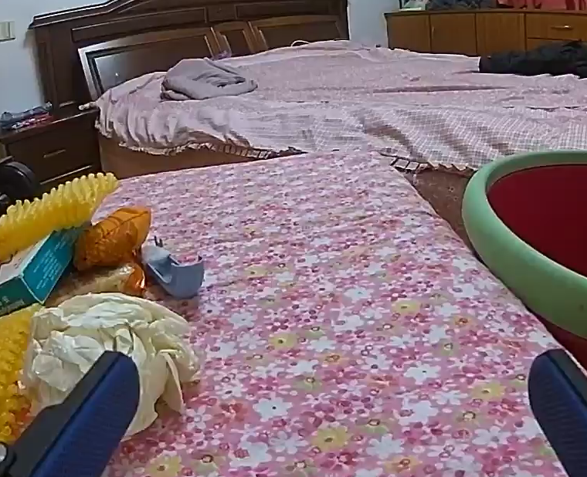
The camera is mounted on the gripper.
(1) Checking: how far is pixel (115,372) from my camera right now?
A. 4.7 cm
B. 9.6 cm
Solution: B
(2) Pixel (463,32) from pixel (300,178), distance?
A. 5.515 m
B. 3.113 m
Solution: B
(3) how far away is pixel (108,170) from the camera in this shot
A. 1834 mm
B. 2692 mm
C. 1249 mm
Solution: A
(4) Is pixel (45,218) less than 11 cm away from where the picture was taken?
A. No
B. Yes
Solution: A
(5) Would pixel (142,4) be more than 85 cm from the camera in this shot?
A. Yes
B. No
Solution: A
